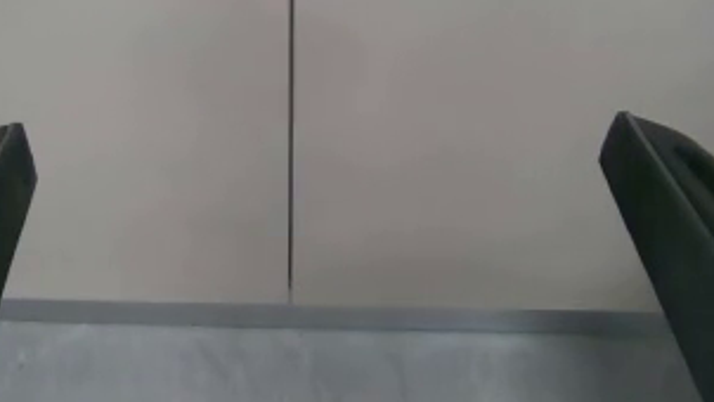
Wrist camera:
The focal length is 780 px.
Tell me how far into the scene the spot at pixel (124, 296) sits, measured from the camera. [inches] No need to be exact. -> Relative to the camera, the spot at pixel (124, 296) sits at a depth of 28 inches.
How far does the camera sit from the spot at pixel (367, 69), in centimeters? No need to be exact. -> Measured from the camera, the spot at pixel (367, 69) is 55 centimeters away.
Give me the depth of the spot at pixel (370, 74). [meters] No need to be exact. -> The camera sees the spot at pixel (370, 74) at a depth of 0.55 meters.
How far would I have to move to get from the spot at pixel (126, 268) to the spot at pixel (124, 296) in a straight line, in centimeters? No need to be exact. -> Taking depth into account, the spot at pixel (126, 268) and the spot at pixel (124, 296) are 4 centimeters apart.
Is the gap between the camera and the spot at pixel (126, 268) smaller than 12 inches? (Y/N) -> N
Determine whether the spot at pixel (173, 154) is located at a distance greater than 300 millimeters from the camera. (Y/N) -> Y
